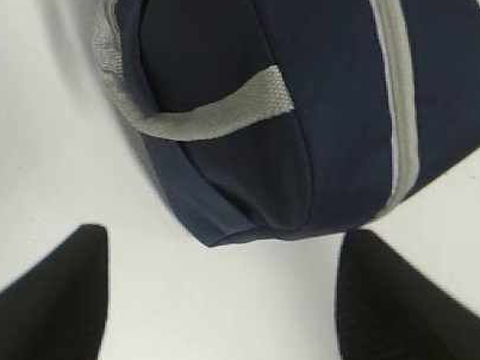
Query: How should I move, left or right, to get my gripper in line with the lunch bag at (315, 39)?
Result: The lateral correction needed for the lunch bag at (315, 39) is to the right.
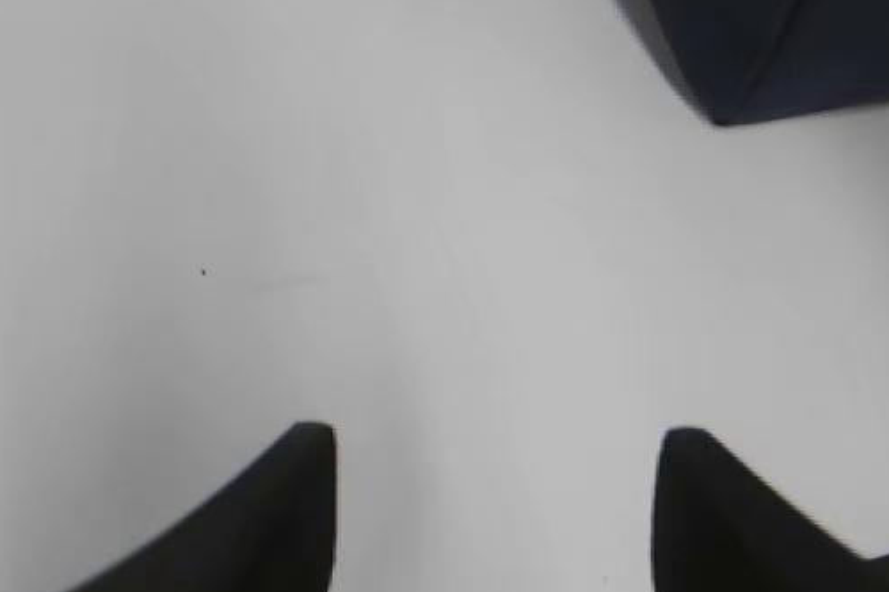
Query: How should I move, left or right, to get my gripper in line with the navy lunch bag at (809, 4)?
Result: The lateral correction needed for the navy lunch bag at (809, 4) is to the right.
